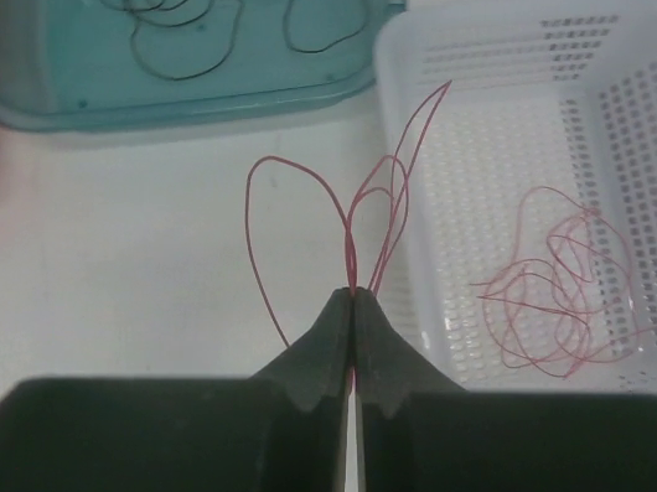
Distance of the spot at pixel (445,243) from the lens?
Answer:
45.4 cm
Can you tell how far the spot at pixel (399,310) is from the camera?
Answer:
44.9 cm
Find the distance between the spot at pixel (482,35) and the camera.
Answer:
40.5 cm
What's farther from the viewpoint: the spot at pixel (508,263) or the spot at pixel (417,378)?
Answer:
the spot at pixel (508,263)
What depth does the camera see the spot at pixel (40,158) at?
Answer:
46.6 cm
